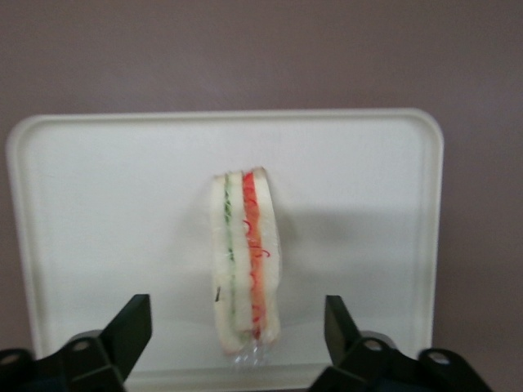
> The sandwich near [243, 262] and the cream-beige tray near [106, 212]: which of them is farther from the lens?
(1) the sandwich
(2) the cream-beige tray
(2)
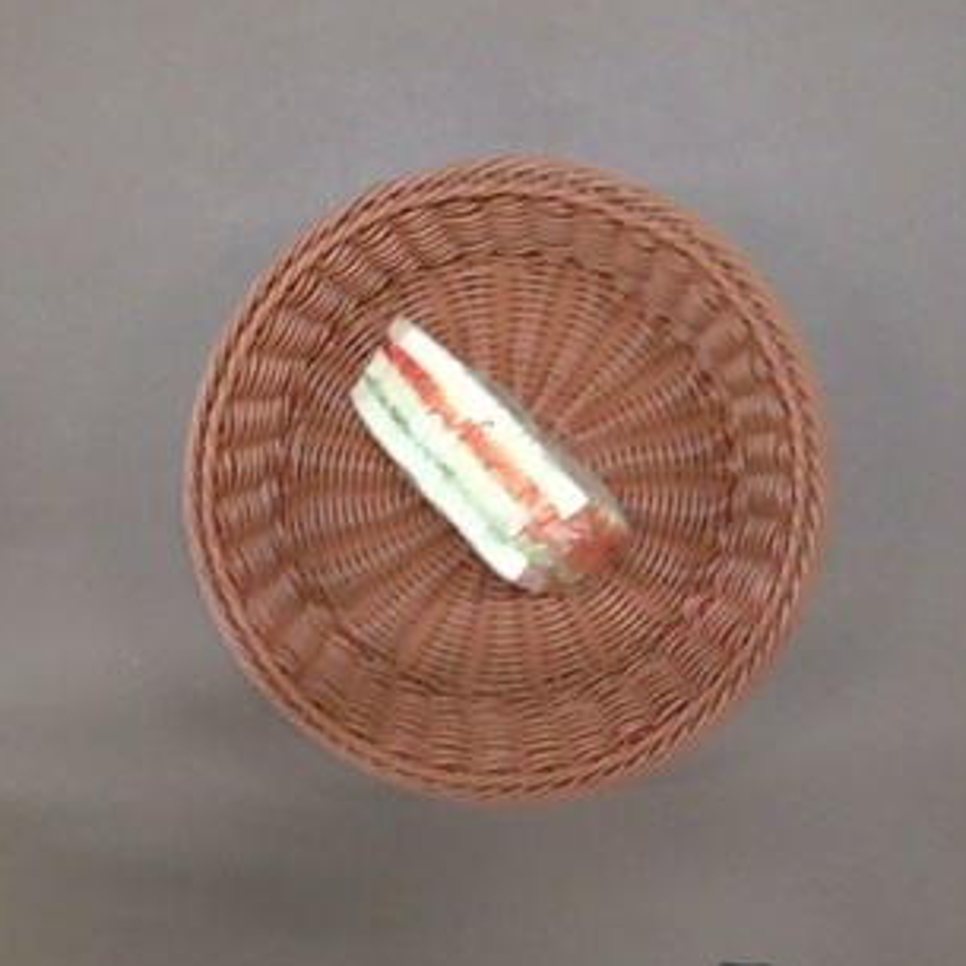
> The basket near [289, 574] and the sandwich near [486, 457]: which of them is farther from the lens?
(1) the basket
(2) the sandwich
(1)
